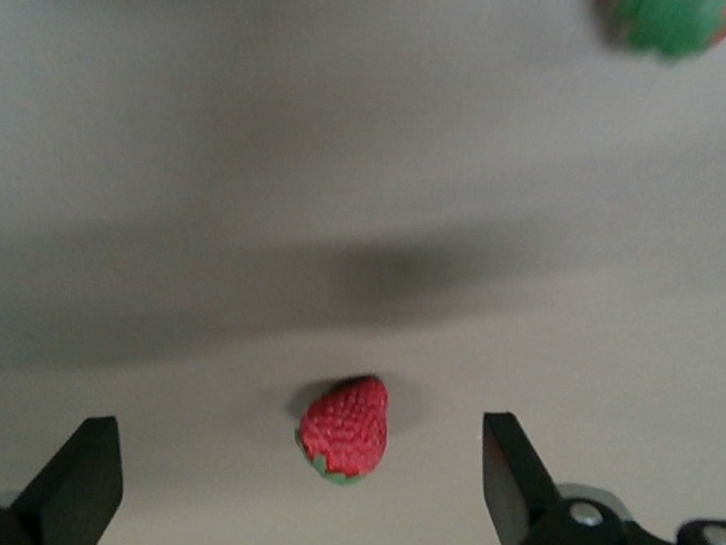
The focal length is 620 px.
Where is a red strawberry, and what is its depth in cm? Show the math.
Pixel: (344, 429)
Opposite edges: (309, 461), (387, 404)
Span in pixels = √((387 - 309)² + (461 - 404)²) = 97 px
True span ≈ 3.5 cm
Distance = focal length × true span / span in pixels = 620 × 3.5 / 97 = 22.4 cm
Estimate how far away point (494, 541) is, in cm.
27.9
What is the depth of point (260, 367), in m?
0.230
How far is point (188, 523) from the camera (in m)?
0.274
